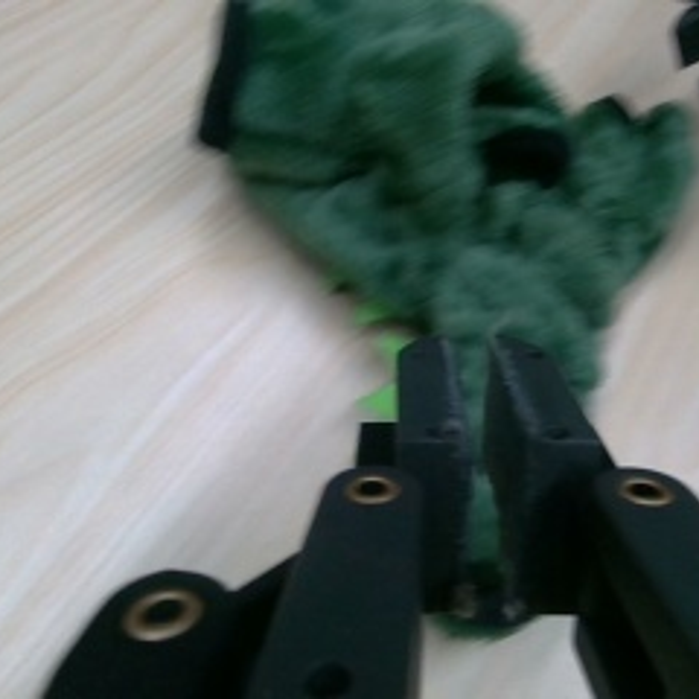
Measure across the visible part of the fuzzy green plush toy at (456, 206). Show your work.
Actual size ≈ 16.5 cm
Endpoints: (215, 76), (615, 291)
Size in pixels = √((615 - 215)² + (291 - 76)²) = 454 px
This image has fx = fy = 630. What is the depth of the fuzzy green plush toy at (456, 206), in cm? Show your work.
Distance from the camera = focal length · actual size / size in pixels = 630 · 16.5 / 454 = 22.9 cm
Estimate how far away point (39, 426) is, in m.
0.188
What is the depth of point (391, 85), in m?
0.209
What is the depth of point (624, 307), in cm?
25.3
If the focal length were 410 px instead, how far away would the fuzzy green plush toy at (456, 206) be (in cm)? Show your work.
Distance from the camera = focal length · actual size / size in pixels = 410 · 16.5 / 454 = 14.9 cm
